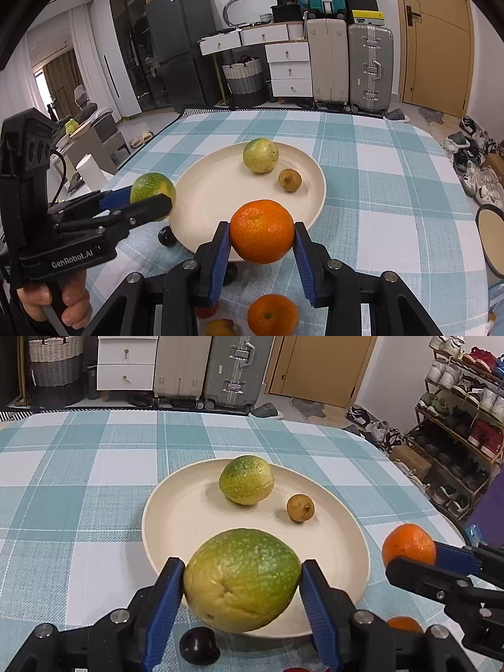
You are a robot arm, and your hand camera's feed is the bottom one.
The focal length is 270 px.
The width across the smaller green fruit at (247, 480) works out to two inches.
The width across the small brown fruit at (300, 508) works out to one inch.
